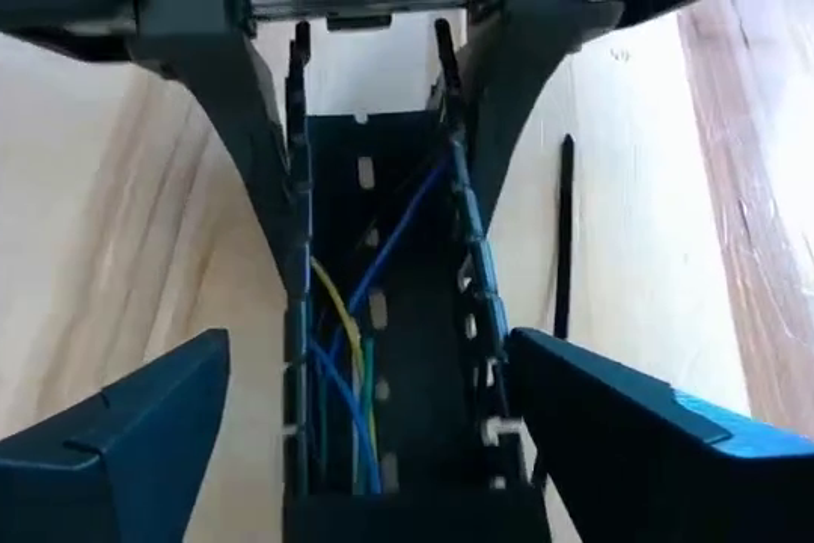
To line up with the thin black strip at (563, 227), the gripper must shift right.
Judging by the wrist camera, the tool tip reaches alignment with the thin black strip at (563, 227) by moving up.
